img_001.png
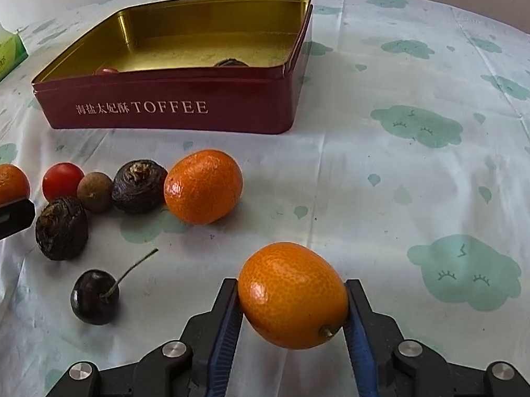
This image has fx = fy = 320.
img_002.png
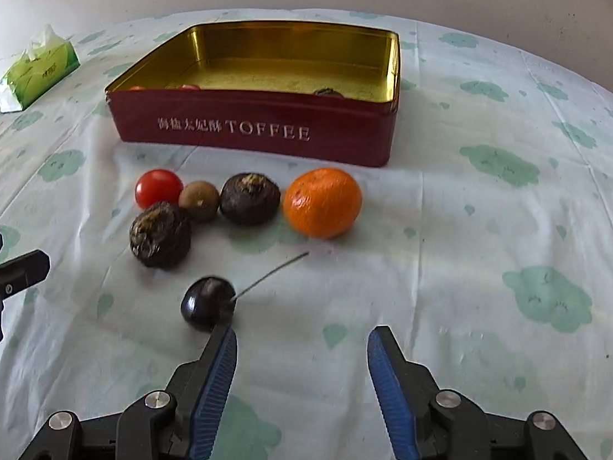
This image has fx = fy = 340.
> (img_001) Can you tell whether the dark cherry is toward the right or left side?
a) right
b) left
b
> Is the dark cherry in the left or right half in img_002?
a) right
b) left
b
